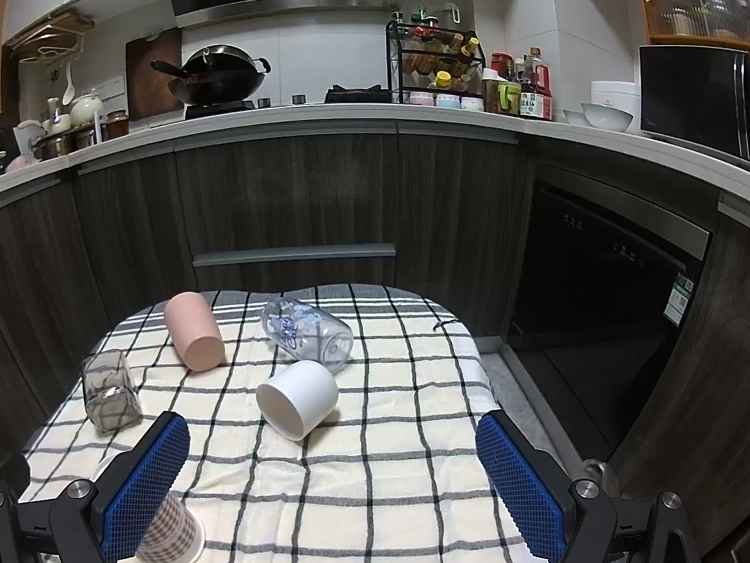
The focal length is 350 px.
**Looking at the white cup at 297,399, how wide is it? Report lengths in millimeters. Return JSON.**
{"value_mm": 84}

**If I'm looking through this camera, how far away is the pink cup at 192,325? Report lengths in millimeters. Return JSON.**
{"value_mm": 437}

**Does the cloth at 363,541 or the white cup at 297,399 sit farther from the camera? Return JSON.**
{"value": "white cup"}

